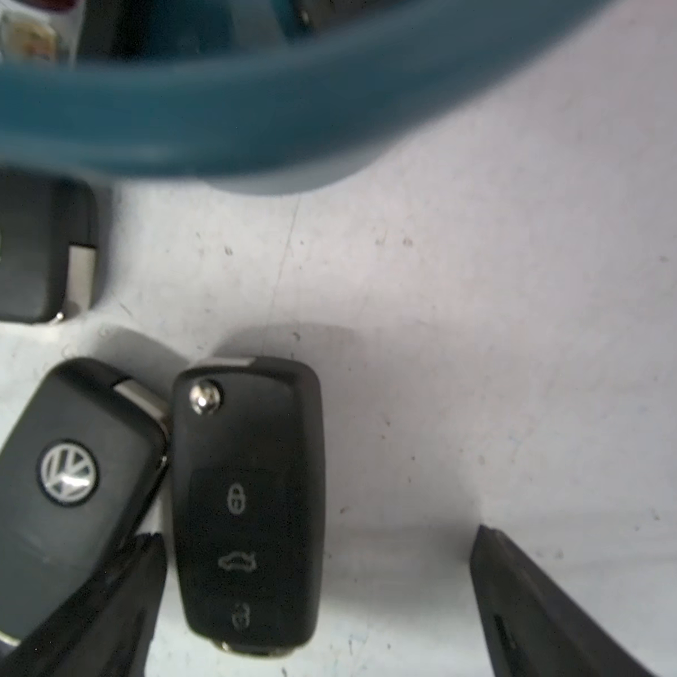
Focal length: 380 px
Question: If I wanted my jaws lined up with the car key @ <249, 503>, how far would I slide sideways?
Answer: Left: 0.015 metres.

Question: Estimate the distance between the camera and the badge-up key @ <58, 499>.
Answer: About 0.083 metres.

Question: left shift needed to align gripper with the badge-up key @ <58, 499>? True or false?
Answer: True.

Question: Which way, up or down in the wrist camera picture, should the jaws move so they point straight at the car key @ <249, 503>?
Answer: Up.

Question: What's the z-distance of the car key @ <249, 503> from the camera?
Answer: About 0.079 metres.

